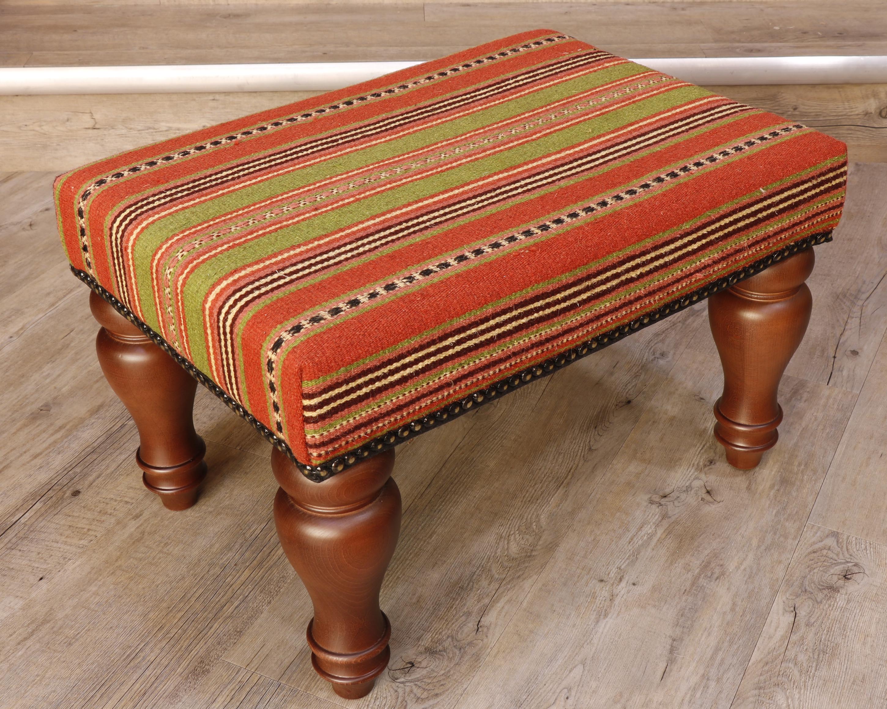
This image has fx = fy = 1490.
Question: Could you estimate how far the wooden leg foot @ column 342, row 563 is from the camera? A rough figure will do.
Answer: 123 cm

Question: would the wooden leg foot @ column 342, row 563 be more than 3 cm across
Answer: yes

